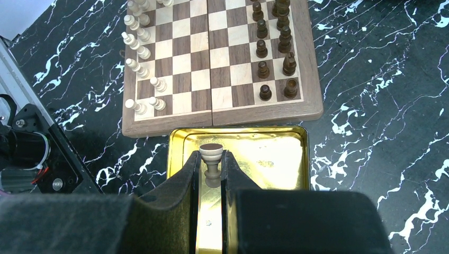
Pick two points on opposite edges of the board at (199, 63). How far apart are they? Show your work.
Actual size ≈ 28.7 cm
Edge pixels: (124, 70), (315, 54)
Apparent size = √((315 − 124)² + (70 − 54)²) = 192 px
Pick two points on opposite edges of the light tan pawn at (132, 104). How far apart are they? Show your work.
Actual size ≈ 3.2 cm
Edge pixels: (125, 101), (145, 111)
Apparent size = √((145 − 125)² + (111 − 101)²) = 22 px
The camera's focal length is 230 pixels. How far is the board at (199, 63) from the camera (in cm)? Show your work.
Distance from the camera = focal length × actual size / apparent size = 230 × 28.7 / 192 = 34.4 cm
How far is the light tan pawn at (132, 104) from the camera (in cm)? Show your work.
Distance from the camera = focal length × actual size / apparent size = 230 × 3.2 / 22 = 33.5 cm
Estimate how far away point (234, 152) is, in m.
0.320
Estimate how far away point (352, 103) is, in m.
0.301
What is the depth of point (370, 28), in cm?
31.5
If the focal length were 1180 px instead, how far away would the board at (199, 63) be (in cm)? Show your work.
Distance from the camera = focal length × actual size / apparent size = 1180 × 28.7 / 192 = 176.4 cm
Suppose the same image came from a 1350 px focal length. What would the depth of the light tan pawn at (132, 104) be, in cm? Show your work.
Distance from the camera = focal length × actual size / apparent size = 1350 × 3.2 / 22 = 196.4 cm
